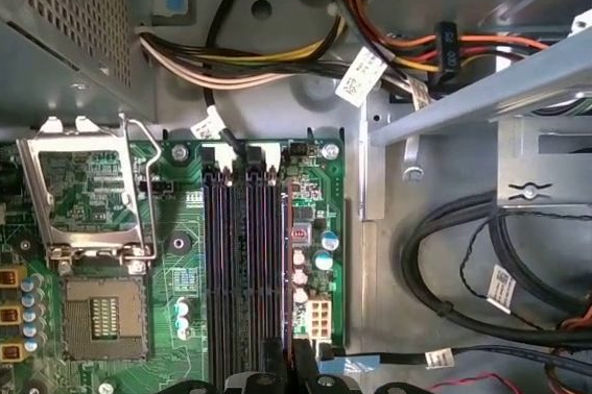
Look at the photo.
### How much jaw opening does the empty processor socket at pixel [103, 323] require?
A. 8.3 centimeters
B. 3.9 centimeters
B. 3.9 centimeters

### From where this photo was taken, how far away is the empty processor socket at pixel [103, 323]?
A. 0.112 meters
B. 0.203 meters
B. 0.203 meters

